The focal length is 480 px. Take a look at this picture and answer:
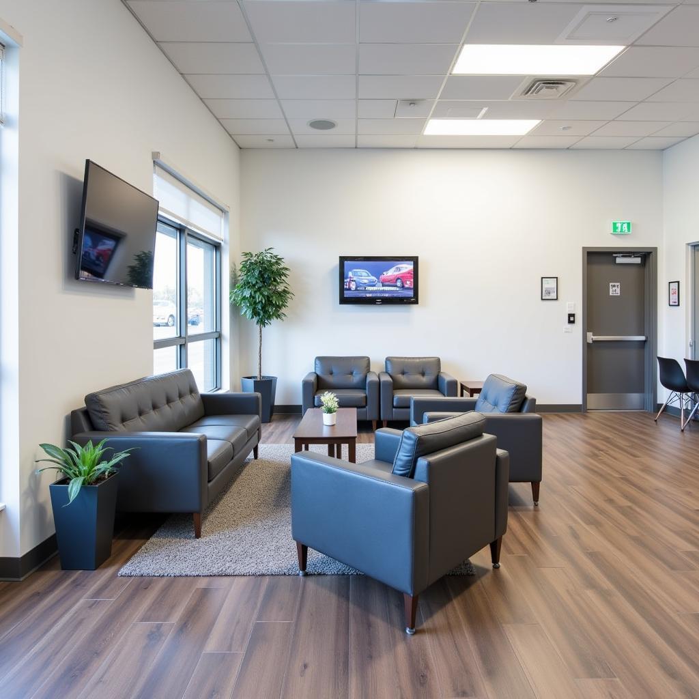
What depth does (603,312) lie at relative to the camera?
21.4 feet

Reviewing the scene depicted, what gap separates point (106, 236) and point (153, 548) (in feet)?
6.08

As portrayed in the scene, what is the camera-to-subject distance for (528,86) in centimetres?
441

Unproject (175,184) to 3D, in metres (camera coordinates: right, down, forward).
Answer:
(-1.54, -1.47, 4.25)

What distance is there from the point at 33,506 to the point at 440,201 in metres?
5.48

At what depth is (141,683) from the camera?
1.67 meters

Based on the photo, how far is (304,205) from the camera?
6.26 meters

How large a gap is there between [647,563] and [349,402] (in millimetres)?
3338

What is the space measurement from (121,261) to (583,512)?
136 inches

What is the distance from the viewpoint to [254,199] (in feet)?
20.6

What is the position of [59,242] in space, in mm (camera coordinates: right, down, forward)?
(-1591, -585, 2615)

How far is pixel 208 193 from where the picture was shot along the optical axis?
4.94m

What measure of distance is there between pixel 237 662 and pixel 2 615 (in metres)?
1.10

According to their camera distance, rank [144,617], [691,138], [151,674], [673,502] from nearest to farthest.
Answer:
1. [151,674]
2. [144,617]
3. [673,502]
4. [691,138]

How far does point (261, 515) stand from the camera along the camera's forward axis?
309 cm

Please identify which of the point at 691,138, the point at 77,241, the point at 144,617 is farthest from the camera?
the point at 691,138

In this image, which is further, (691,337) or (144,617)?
(691,337)

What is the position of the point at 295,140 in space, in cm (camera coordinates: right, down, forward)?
(-67, -259, 593)

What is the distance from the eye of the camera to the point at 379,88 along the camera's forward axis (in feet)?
14.7

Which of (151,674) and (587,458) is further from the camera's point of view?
(587,458)

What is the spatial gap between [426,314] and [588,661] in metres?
4.81

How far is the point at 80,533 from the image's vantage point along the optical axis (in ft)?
7.86

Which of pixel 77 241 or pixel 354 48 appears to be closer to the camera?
pixel 77 241
